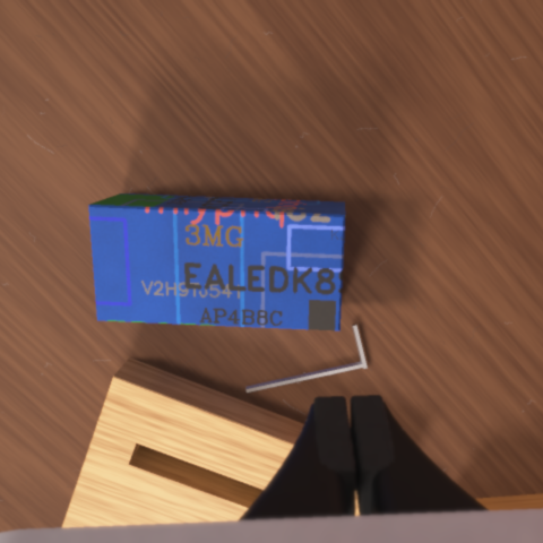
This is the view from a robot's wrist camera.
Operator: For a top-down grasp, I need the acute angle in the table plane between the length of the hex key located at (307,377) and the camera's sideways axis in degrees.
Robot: 15 degrees.
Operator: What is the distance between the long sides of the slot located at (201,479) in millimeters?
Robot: 12 mm.
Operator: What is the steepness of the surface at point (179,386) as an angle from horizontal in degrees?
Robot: 90 degrees.
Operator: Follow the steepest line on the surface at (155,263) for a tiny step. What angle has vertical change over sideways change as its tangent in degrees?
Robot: 0 degrees.
